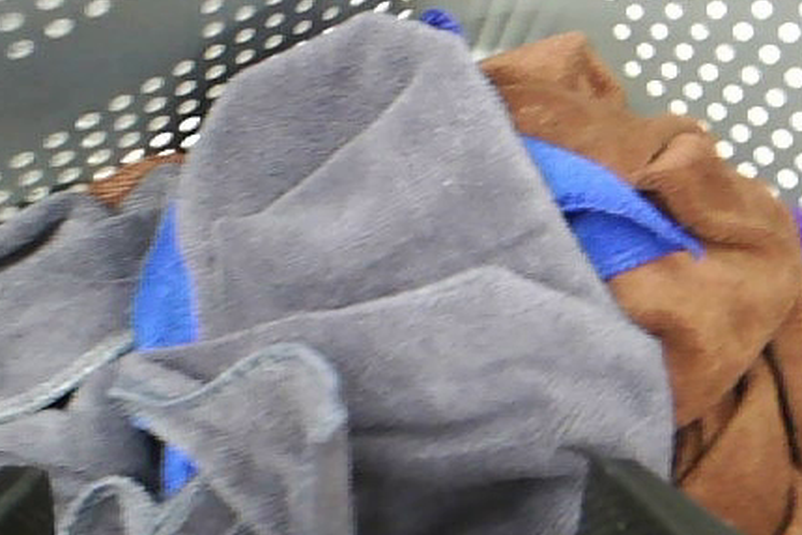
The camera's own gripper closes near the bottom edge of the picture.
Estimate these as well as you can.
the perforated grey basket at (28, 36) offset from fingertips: Left: 62mm / up: 51mm / forward: 113mm
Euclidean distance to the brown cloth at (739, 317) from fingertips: 163mm
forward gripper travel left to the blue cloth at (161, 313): 121mm
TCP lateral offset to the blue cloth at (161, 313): Left: 38mm
